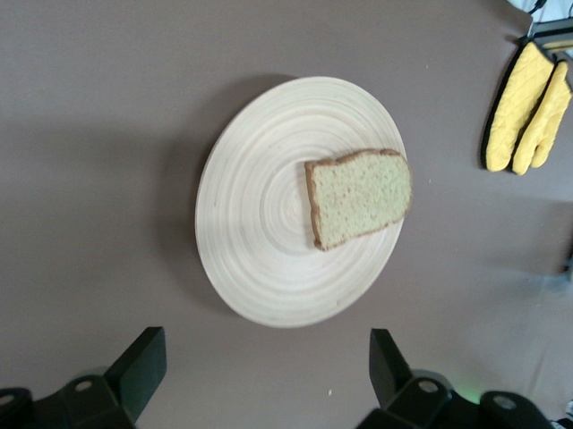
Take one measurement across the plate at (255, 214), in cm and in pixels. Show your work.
Physical size ≈ 30.6 cm
Edge pixels: (294, 327), (304, 78)
Size in the image = √((304 − 294)² + (327 − 78)²) = 249 px
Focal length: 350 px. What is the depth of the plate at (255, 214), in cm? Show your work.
Distance from the camera = focal length × physical size / size in the image = 350 × 30.6 / 249 = 43.0 cm
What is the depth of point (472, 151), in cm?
63.1
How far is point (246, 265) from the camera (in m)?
0.410
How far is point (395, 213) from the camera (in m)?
0.480
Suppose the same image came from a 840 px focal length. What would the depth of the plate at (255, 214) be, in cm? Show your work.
Distance from the camera = focal length × physical size / size in the image = 840 × 30.6 / 249 = 103.2 cm
